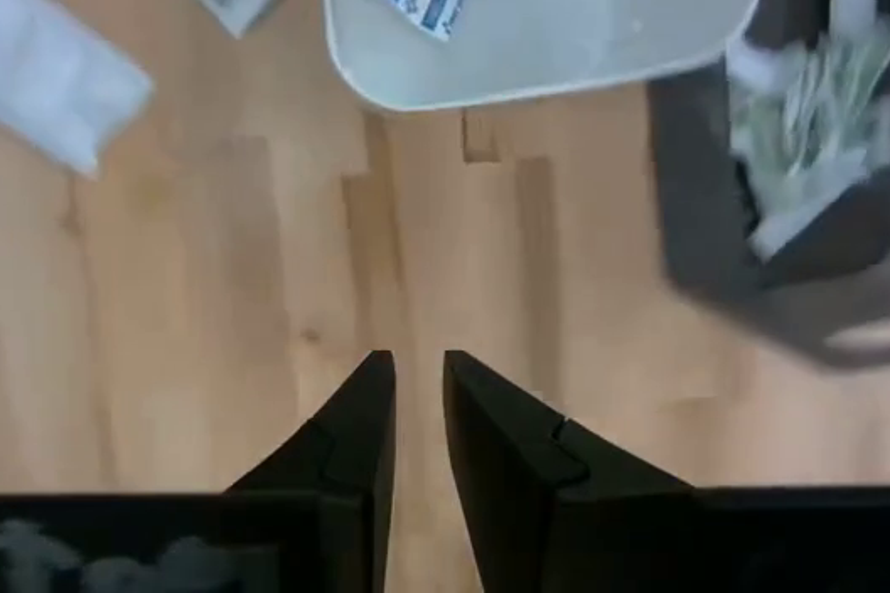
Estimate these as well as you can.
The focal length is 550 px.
Question: To drag the knuckle fabric bandage packet at (7, 51) toward the middle of the image, which side of it do you hold, left or right?
Answer: right

Question: Listing them left to right as the camera sees them, which should I name first, the blue-striped packet at (427, 12) or the knuckle fabric bandage packet at (7, 51)?
Answer: the knuckle fabric bandage packet

